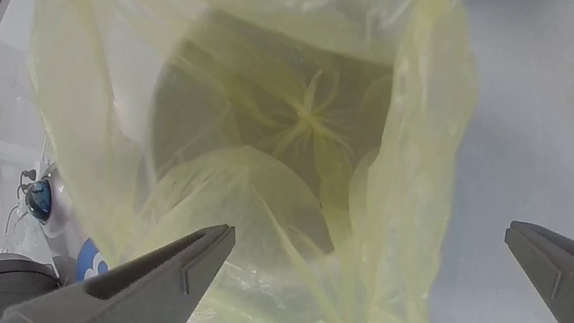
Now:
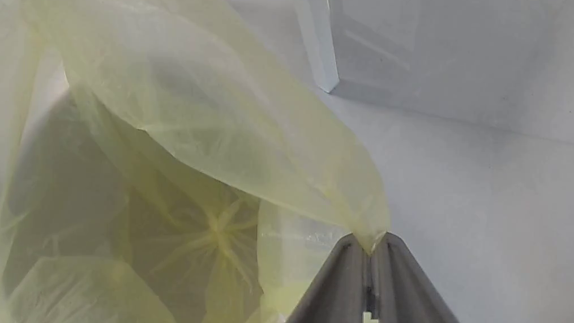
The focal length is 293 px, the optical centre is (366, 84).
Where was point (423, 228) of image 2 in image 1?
[486, 93]
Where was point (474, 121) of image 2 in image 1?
[507, 0]
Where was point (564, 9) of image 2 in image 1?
out of view
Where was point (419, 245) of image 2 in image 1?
[485, 108]
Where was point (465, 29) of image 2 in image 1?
out of view
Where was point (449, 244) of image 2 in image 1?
[510, 103]
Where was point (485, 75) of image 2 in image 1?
out of view
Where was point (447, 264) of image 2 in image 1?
[513, 120]
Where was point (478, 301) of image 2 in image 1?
[545, 146]
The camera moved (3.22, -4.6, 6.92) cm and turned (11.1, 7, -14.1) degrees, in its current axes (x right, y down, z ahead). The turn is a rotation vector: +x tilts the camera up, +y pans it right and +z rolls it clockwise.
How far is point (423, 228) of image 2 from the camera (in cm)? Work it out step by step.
Match in image 1: (486, 93)
Lens distortion: too large to triangulate
Depth by eye ≈ 31.5 cm
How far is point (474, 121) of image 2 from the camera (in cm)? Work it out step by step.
Match in image 1: (507, 0)
Lens distortion: too large to triangulate
Depth by eye ≈ 38.4 cm
